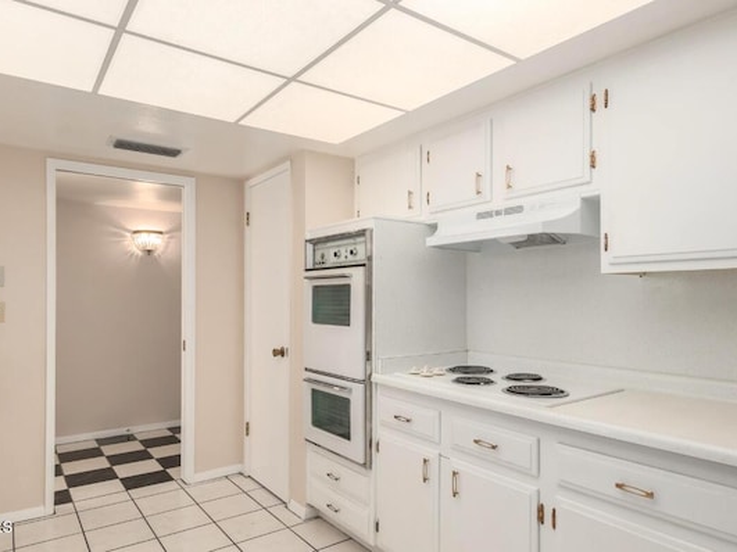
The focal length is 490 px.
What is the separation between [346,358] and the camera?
258 centimetres

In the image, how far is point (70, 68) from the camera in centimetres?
197

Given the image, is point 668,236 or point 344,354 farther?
point 344,354

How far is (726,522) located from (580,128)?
1418 mm

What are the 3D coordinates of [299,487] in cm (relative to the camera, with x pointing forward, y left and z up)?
(298, 43, -130)

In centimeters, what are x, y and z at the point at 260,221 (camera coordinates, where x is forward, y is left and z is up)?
(353, 79, 40)

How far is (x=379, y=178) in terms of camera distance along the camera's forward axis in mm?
3001

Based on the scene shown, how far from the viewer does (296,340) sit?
120 inches

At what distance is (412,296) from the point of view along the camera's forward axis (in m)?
2.58

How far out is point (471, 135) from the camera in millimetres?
2432

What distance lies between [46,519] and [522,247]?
3164 millimetres

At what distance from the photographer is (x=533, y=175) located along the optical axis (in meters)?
2.14

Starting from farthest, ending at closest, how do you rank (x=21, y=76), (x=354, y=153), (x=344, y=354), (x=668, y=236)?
(x=354, y=153)
(x=344, y=354)
(x=21, y=76)
(x=668, y=236)

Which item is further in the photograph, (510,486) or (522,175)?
(522,175)

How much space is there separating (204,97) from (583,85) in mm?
1665

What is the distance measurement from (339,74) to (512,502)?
6.03 feet

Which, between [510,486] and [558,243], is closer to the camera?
[510,486]

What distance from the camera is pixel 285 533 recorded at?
8.98ft

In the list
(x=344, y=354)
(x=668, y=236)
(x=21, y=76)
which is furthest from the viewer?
(x=344, y=354)

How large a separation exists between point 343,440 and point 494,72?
6.30ft

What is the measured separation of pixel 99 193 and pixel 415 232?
2941 millimetres

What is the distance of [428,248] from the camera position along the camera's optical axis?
2660 millimetres

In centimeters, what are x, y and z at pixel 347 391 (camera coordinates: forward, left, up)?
(255, 11, -61)
